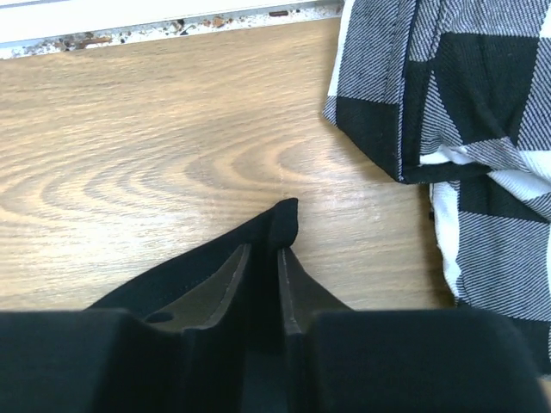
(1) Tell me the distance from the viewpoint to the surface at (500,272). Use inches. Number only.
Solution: 5.5
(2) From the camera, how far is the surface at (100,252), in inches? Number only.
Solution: 6.0
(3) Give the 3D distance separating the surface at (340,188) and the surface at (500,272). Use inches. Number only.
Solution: 3.0
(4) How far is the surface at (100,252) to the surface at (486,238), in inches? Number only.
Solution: 6.7
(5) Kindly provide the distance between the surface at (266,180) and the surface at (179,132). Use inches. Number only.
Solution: 1.7
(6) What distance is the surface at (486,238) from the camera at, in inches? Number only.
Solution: 5.5
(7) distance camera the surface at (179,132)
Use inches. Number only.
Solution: 5.9
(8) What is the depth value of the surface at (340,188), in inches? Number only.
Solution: 6.0
